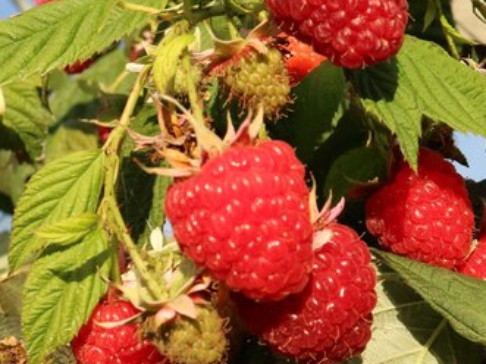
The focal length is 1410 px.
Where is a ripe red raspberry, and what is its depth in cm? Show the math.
Pixel: (247, 220)
Edges: (213, 157), (285, 295)
Apparent size = √((285 − 213)² + (295 − 157)²) = 156 px
Real size ≈ 2.2 cm
Depth = focal length × real size / apparent size = 1410 × 2.2 / 156 = 19.9 cm
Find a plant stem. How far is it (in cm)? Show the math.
Pixel: (113, 178)
Edges: (137, 75), (149, 289)
Apparent size = √((149 − 137)² + (289 − 75)²) = 214 px
Real size ≈ 3.4 cm
Depth = focal length × real size / apparent size = 1410 × 3.4 / 214 = 22.4 cm
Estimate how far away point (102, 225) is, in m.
0.222
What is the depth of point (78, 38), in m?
0.232
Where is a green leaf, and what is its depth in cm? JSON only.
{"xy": [50, 35], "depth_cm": 23.4}
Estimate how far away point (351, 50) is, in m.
0.206
